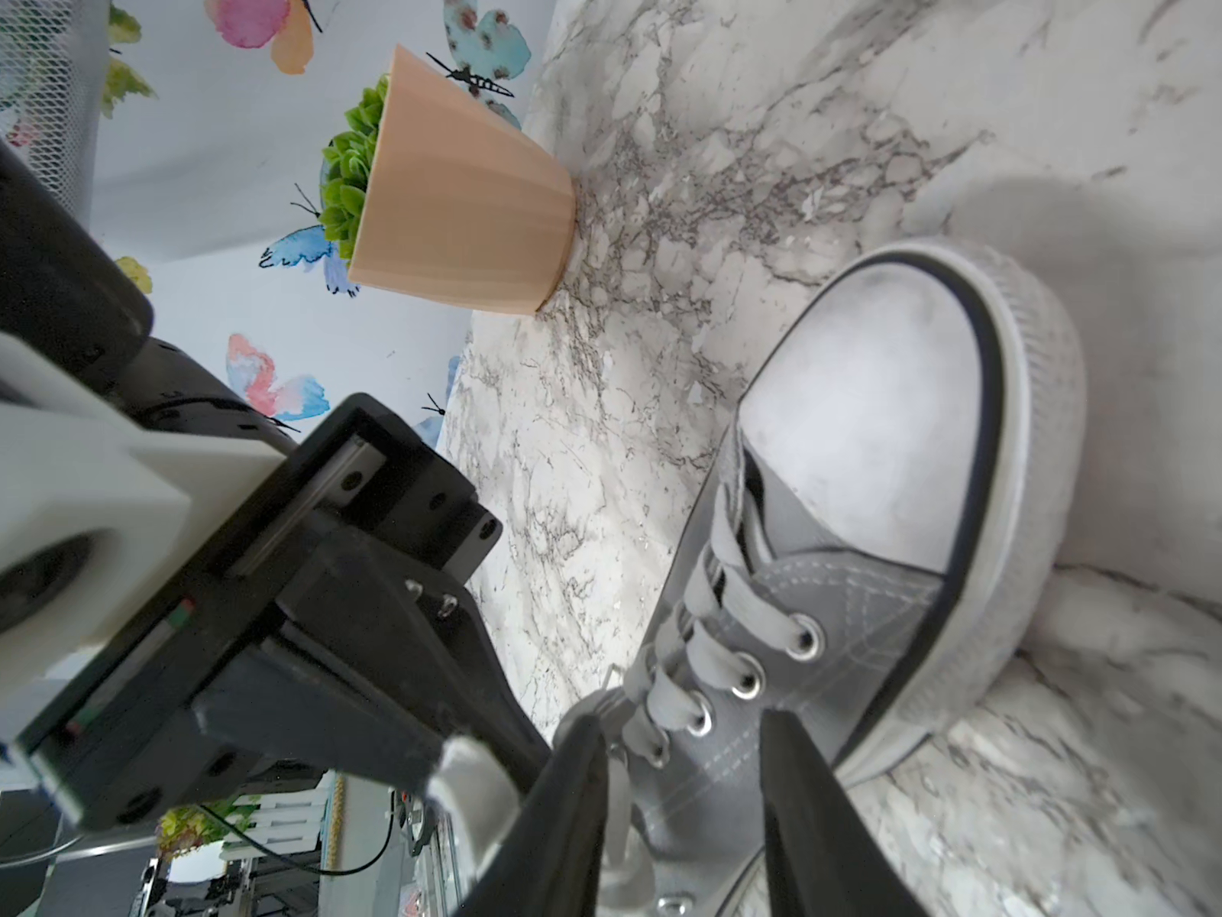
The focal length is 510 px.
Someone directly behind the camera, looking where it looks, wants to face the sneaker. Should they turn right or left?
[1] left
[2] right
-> 2
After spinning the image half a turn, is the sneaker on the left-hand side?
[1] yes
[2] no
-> 1
